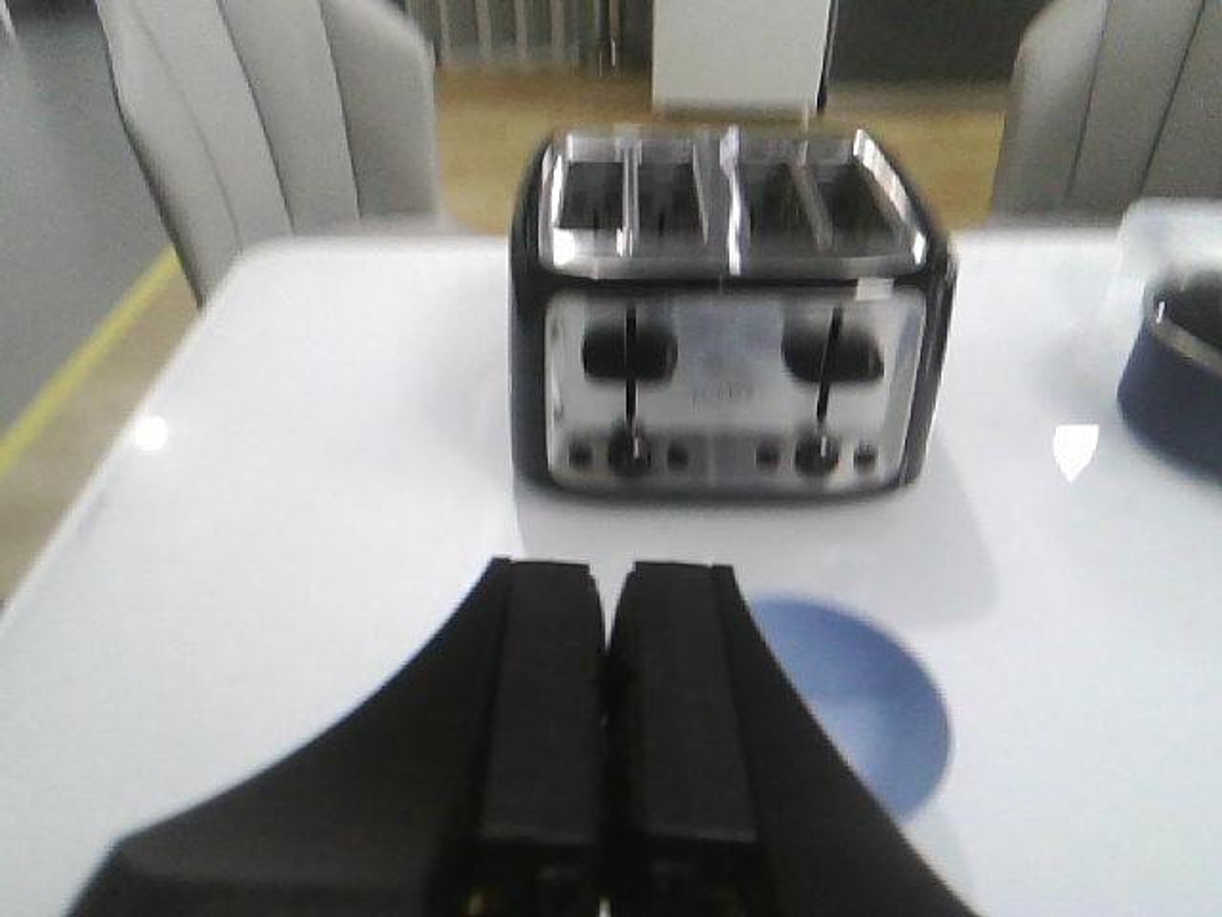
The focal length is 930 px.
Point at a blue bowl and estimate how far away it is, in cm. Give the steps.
Position in the image: (850, 705)
Opposite edges: (797, 594), (939, 783)
Size in pixels = √((939 − 797)² + (783 − 594)²) = 236 px
True size ≈ 10.9 cm
Depth = focal length × true size ÷ size in pixels = 930 × 10.9 ÷ 236 = 43.0 cm
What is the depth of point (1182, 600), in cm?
54.6
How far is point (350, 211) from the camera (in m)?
1.63
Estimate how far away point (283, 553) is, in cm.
58.1
